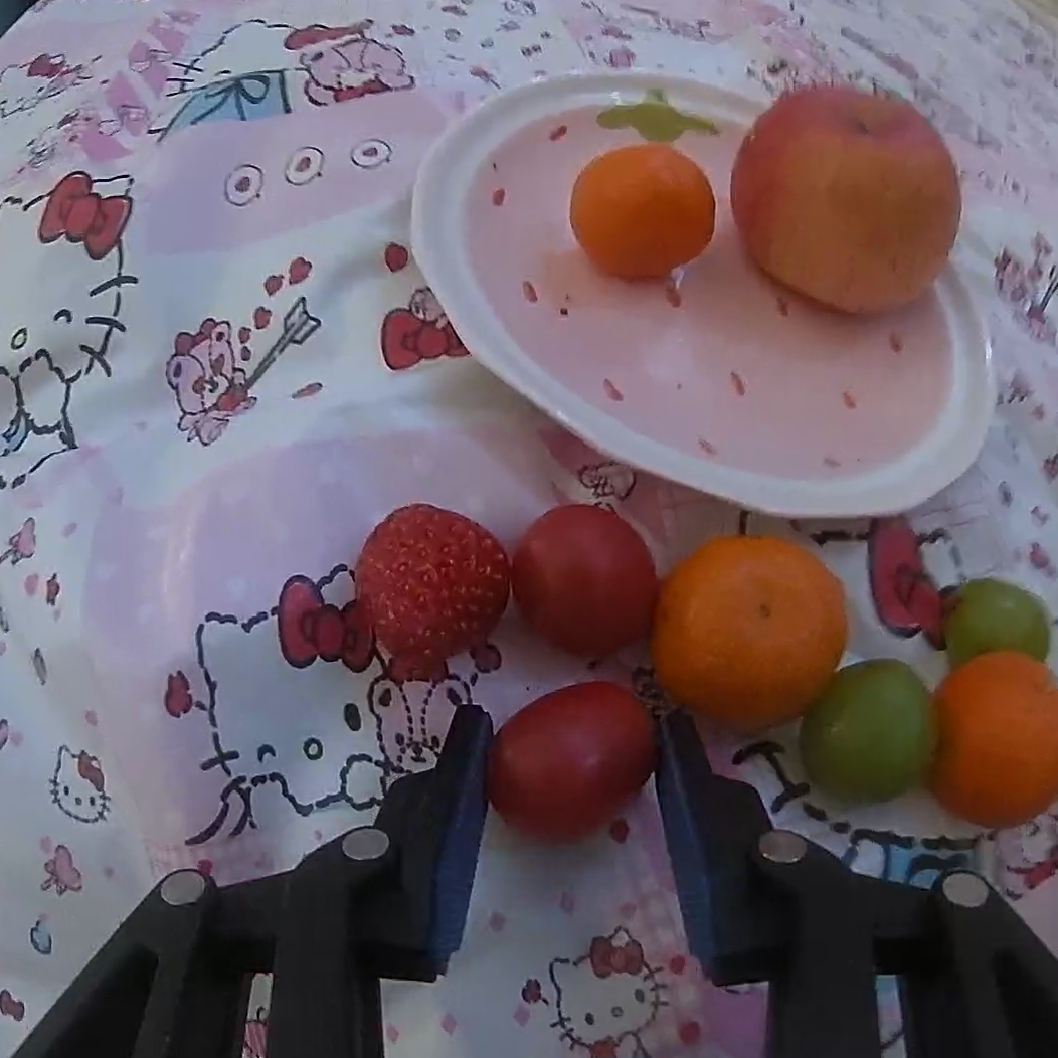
If the photo is cropped starting at the upper edge, would the red apple be removed before the strawberry @ (429, 573)? Yes.
If you swept your gaze across the photo from one side edge to the other, which edge, left or right, should you start from to reach the red apple as early as possible? Right.
Suppose the picture is shown in a mirror. Does the red apple then appear on the left? Yes.
